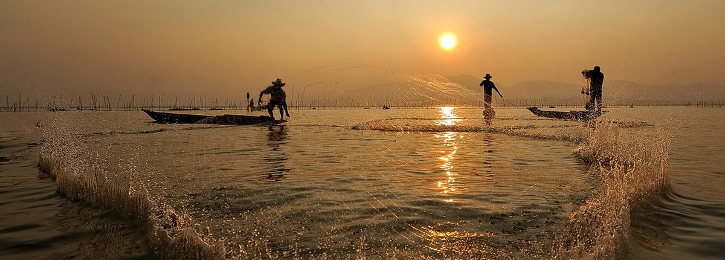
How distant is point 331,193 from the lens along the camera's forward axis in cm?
693

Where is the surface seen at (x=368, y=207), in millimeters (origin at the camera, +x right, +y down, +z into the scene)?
(80, 1082, 5941)

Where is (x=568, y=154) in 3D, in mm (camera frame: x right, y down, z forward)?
(5928, 705, 12289)

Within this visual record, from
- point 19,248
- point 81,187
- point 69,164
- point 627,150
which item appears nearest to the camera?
point 19,248

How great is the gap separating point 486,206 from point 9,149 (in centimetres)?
1731

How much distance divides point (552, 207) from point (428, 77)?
22.6 metres

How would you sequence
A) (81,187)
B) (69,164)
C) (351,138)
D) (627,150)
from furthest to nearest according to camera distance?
1. (351,138)
2. (627,150)
3. (69,164)
4. (81,187)

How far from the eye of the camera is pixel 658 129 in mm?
23344

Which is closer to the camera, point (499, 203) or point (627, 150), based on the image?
point (499, 203)

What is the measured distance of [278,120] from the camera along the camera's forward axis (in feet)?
92.1

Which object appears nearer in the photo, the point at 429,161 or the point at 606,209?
the point at 606,209

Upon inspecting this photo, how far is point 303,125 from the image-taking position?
2867cm

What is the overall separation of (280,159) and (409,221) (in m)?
6.91

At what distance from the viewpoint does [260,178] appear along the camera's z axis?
8555 mm

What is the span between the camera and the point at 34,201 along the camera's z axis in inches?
273

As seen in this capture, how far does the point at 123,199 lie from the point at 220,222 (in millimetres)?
1954

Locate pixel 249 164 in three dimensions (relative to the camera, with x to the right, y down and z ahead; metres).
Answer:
(-2.79, 0.86, 10.55)

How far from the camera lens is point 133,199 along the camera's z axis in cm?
607

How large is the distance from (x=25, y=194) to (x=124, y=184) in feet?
7.38

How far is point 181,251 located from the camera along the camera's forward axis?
13.7ft

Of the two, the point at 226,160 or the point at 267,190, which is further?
the point at 226,160

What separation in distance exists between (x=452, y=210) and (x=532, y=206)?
3.95ft

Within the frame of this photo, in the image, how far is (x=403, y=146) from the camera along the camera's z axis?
15.0m
